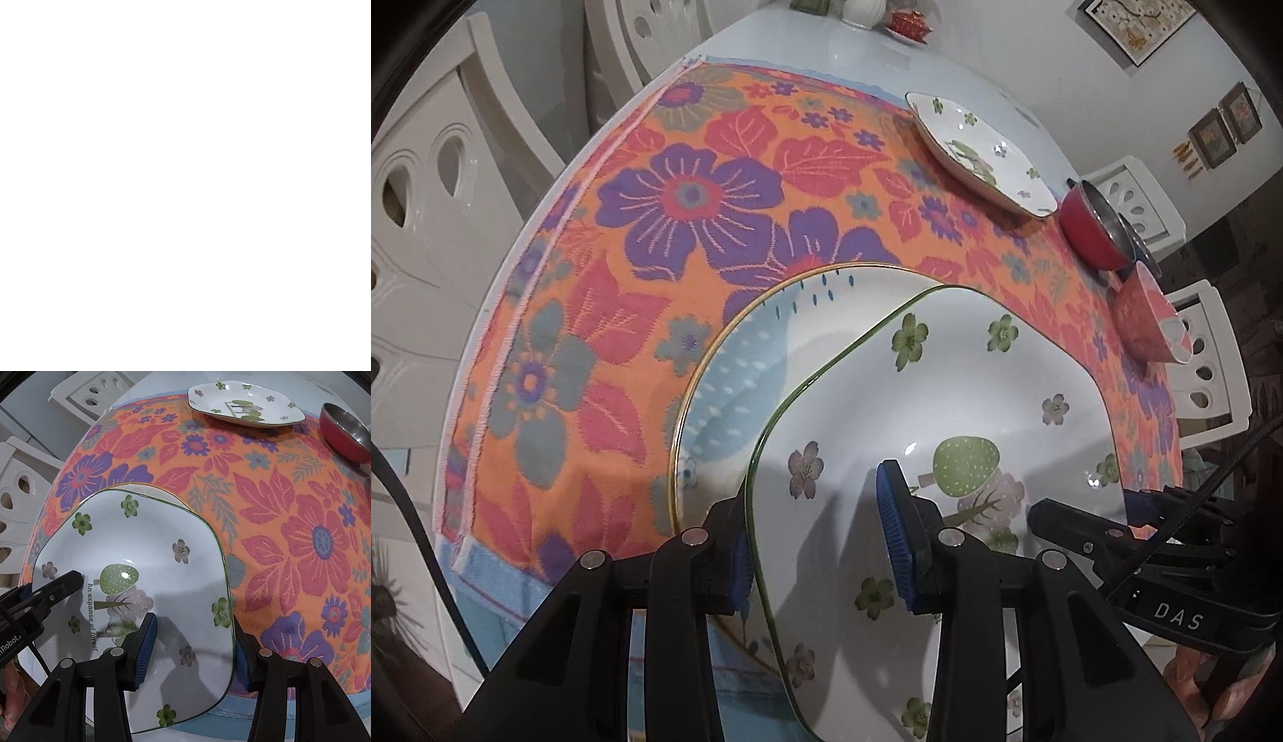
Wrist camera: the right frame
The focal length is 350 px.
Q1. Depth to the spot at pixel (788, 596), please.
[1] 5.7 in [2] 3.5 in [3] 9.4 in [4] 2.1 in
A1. 2

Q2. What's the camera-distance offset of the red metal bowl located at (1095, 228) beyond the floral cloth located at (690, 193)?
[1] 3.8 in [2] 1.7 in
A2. 1

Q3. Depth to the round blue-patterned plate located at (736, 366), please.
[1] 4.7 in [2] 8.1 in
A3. 1

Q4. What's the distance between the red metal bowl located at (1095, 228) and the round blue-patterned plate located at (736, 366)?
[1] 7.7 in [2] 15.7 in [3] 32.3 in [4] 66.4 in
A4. 2

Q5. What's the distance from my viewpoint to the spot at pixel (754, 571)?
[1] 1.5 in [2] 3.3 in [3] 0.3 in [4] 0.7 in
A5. 2

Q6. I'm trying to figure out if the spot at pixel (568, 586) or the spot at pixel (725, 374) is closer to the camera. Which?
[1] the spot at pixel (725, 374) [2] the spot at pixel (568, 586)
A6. 2

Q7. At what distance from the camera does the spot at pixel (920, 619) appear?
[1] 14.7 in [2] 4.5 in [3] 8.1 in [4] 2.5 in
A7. 2

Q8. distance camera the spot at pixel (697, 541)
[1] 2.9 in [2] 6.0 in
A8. 1

